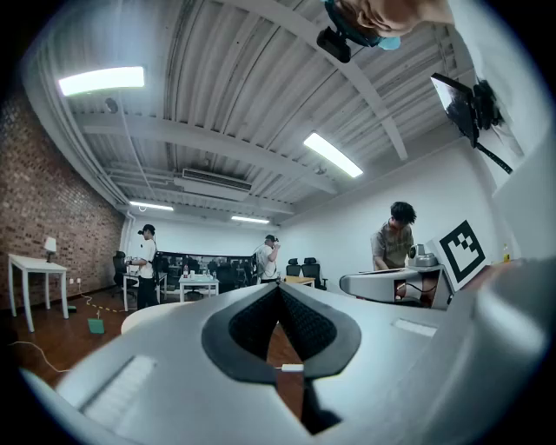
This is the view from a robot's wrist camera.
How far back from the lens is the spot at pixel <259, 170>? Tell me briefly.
About 2.69 meters.
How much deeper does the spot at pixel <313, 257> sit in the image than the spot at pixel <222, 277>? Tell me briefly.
0.47 meters behind.
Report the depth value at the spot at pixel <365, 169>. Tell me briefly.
It's about 2.50 meters away.
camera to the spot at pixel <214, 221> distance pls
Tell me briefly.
Close to 4.24 meters.
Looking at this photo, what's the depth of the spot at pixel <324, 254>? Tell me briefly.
Looks like 3.37 meters.
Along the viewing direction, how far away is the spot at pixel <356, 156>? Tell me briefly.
Maybe 2.23 meters.
